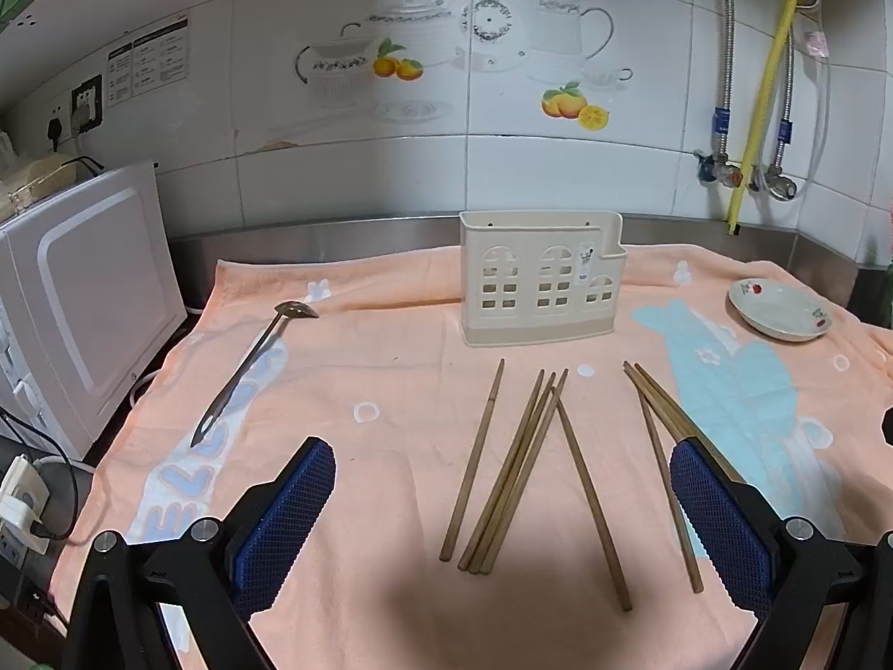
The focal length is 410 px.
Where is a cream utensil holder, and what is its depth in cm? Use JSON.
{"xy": [542, 287], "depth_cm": 45.5}
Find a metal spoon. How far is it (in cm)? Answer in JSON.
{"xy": [226, 393], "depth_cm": 35.6}
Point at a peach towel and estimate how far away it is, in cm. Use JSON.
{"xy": [393, 374], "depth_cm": 41.6}
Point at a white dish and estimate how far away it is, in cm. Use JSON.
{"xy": [782, 310], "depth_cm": 57.4}
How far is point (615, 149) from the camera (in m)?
0.552
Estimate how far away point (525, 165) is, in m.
0.547
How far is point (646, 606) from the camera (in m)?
0.214
